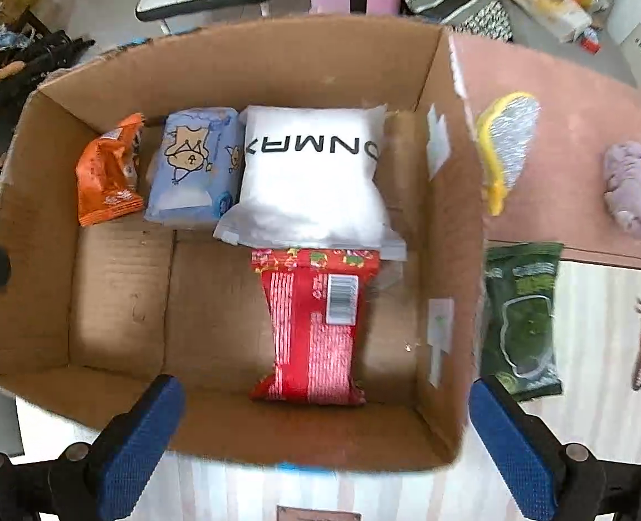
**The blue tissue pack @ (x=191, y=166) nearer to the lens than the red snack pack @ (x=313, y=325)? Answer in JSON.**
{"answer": false}

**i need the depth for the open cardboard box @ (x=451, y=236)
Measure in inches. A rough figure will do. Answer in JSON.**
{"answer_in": 7}

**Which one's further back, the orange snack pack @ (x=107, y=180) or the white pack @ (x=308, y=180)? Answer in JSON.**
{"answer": "orange snack pack"}

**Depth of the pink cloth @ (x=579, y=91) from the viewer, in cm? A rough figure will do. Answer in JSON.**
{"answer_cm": 27}

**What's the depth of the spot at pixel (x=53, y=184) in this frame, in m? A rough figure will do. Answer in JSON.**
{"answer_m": 0.25}

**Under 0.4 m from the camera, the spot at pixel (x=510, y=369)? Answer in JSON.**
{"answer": true}

